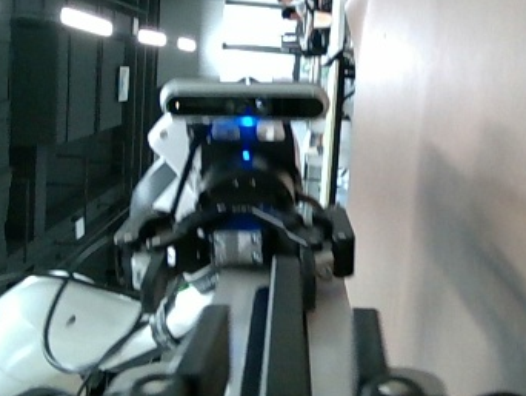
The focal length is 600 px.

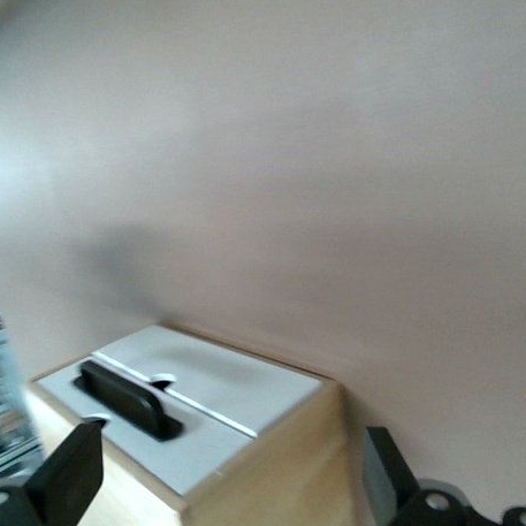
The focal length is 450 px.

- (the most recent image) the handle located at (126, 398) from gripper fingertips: 309 mm
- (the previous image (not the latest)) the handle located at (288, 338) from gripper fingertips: 10 mm
